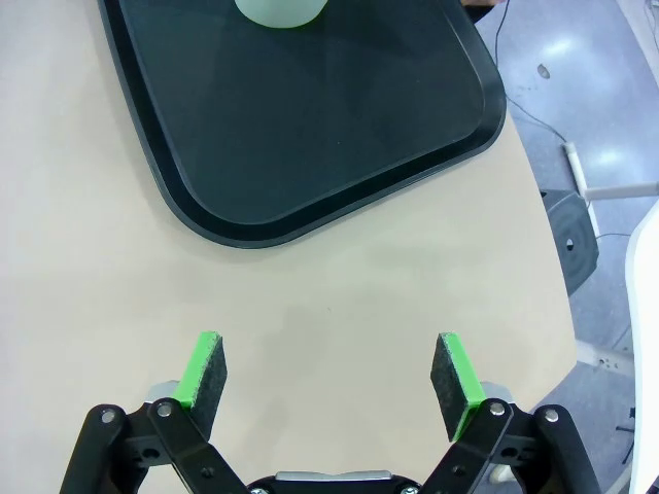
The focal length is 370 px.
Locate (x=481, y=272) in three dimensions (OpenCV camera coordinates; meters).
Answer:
(0.120, 0.013, 0.282)

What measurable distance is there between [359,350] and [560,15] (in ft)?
7.236

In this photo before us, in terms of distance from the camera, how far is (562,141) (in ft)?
4.612

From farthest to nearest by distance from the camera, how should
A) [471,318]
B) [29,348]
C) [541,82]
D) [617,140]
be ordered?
[617,140]
[541,82]
[471,318]
[29,348]

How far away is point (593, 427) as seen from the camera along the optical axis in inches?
59.86

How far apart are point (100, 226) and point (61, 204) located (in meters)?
0.034

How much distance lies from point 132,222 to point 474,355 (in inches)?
10.69

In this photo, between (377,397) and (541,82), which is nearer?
(377,397)

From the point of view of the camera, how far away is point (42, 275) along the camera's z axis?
0.191 meters

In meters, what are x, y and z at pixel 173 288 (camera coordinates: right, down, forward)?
(-0.098, 0.021, 0.217)

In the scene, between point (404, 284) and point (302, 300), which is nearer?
point (302, 300)

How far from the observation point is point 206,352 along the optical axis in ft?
0.411

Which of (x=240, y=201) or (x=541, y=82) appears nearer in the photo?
(x=240, y=201)

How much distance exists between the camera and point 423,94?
25.6 centimetres

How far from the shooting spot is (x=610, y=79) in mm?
1549

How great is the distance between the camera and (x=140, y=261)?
21.1cm

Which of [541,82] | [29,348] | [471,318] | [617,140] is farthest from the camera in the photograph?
[617,140]

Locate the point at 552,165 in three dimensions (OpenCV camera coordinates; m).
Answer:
(0.958, -0.392, 1.383)

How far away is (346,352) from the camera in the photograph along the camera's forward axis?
0.251 metres

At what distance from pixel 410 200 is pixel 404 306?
7.6cm

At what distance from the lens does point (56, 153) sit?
0.191m

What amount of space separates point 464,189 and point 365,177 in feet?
0.285

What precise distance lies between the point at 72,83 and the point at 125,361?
0.192 meters
